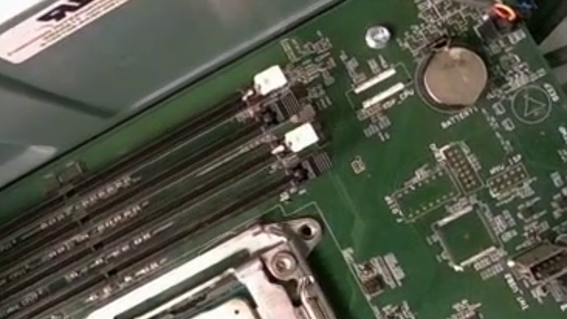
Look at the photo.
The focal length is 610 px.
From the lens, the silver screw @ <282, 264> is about 20.4 cm away.
